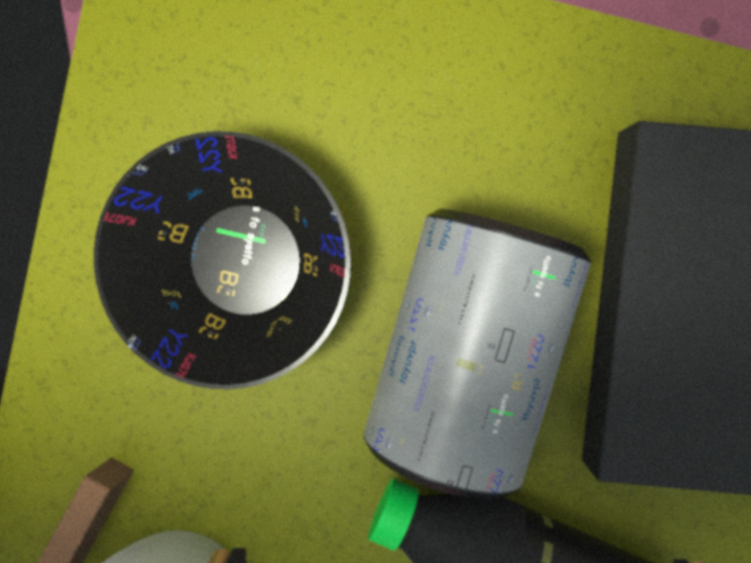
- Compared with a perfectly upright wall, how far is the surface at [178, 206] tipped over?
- 35 degrees
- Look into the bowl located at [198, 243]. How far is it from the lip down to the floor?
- 41 mm
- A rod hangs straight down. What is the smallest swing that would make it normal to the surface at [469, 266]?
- 26 degrees
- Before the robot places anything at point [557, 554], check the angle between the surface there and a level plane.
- 48 degrees
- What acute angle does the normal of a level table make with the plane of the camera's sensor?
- 86 degrees
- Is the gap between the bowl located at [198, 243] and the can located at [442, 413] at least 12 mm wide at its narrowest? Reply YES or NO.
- YES
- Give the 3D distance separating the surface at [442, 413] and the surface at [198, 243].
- 153 mm
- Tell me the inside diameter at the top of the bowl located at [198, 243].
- 109 mm
